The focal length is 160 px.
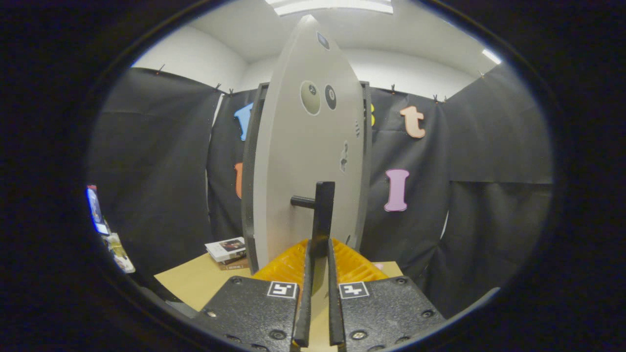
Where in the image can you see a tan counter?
(195, 281)

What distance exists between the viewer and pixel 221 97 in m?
0.954

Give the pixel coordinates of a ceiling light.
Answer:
[332, 6]

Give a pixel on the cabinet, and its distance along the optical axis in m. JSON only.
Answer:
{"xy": [248, 195], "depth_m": 0.473}

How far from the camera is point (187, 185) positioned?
816 mm

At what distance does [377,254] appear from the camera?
3.205 ft

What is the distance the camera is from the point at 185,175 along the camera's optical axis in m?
0.802

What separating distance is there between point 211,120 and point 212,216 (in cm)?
87.3

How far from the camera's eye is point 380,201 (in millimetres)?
982

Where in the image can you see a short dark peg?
[303,201]

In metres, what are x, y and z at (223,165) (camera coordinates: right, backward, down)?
(-0.690, -1.002, -0.111)

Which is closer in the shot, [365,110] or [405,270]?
[365,110]

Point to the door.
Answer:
(308, 161)

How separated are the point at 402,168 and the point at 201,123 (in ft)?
4.857

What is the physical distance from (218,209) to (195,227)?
10.52 inches

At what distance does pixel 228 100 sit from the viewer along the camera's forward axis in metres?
0.986

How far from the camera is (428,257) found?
844mm

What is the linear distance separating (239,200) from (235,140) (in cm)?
49.9

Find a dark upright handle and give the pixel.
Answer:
(323,215)

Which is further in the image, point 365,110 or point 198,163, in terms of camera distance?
point 198,163

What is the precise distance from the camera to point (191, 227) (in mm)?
819

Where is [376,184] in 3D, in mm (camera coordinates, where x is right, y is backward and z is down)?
(387, -989, 45)
